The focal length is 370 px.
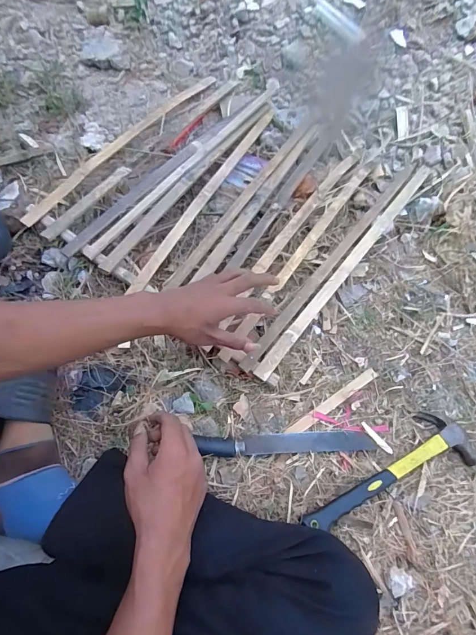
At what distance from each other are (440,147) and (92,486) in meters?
0.852

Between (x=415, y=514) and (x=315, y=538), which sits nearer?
(x=315, y=538)

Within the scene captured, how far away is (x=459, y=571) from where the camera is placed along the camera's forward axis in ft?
1.352

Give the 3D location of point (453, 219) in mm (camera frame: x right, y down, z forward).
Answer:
(373, -150, 695)

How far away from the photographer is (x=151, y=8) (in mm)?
941

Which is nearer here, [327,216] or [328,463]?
[328,463]

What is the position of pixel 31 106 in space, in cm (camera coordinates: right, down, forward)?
(-40.5, -38.4, 80.8)

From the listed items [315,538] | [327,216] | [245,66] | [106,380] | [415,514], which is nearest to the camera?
[315,538]

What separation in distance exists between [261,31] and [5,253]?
71.2 cm

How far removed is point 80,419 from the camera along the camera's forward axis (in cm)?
50.8

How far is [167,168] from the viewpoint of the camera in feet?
2.334

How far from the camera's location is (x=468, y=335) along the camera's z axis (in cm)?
60.4

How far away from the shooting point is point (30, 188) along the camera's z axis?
70.5 centimetres

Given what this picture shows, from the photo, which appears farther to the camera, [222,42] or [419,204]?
[222,42]

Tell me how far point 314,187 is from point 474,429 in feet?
1.570

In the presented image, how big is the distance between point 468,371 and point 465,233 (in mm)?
257

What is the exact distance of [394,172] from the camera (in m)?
0.770

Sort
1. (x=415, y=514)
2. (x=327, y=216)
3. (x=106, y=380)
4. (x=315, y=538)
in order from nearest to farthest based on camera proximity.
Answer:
(x=315, y=538), (x=415, y=514), (x=106, y=380), (x=327, y=216)

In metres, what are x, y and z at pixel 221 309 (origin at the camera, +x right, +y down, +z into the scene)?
(-0.021, 0.001, 0.458)

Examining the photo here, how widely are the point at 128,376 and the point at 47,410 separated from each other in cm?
11.8

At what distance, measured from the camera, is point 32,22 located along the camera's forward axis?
938 mm

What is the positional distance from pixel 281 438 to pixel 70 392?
0.318m

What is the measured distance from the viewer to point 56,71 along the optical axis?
863 mm
